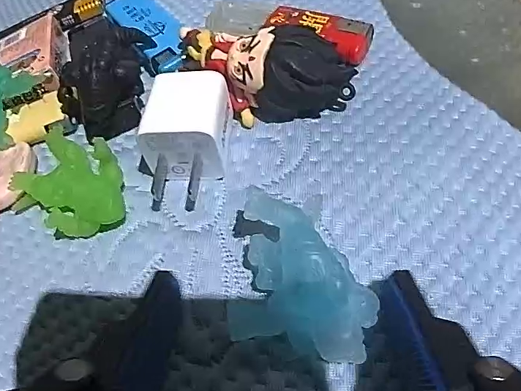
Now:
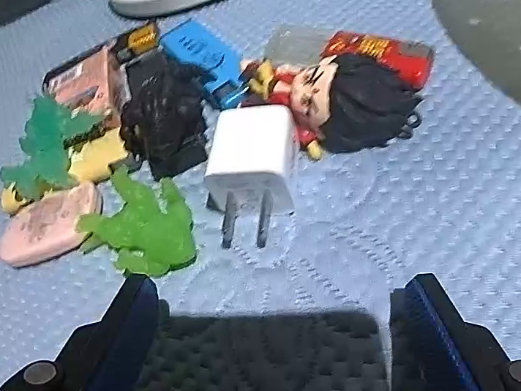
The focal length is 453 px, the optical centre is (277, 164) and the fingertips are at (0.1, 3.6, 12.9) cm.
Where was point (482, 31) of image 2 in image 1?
[423, 14]
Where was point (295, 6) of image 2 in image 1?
out of view
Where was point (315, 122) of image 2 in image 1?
[249, 90]
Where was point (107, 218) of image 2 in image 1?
[40, 177]
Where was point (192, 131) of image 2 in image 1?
[129, 95]
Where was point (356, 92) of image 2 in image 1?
[292, 62]
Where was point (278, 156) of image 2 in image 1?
[210, 121]
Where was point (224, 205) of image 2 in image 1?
[154, 167]
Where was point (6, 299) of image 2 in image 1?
out of view
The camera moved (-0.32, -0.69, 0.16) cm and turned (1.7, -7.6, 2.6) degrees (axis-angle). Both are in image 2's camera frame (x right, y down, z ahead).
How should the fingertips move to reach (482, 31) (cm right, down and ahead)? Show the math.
In image 1: (423, 14)
Lens distortion: too large to triangulate
Depth ≈ 18.8 cm
Right of the camera ≈ 9.5 cm
Down from the camera ≈ -6.2 cm
From the fingertips = (right, down, depth) - fingertips = (9.5, -6.2, 18.8) - (0.1, 3.6, 12.9) = (9.4, -9.8, 5.9) cm
Would the fingertips close on that exact spot? no
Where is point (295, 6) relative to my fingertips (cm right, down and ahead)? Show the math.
In image 1: out of view, so can't triangulate
Depth ≈ 23.9 cm
Right of the camera ≈ 1.0 cm
Down from the camera ≈ -8.7 cm
From the fingertips = (right, down, depth) - fingertips = (1.0, -8.7, 23.9) - (0.1, 3.6, 12.9) = (0.9, -12.3, 11.0) cm
Would the fingertips close on that exact spot? no
